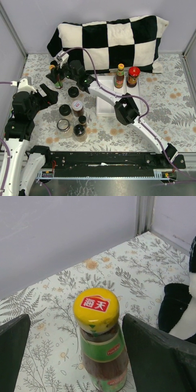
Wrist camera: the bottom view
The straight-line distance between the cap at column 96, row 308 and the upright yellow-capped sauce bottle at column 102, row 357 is 52 mm.
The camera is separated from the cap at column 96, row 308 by 122 mm.
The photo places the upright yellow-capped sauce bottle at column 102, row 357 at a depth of 150 mm.
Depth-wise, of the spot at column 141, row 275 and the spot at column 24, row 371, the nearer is the spot at column 24, row 371.
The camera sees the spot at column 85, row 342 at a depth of 143 mm.
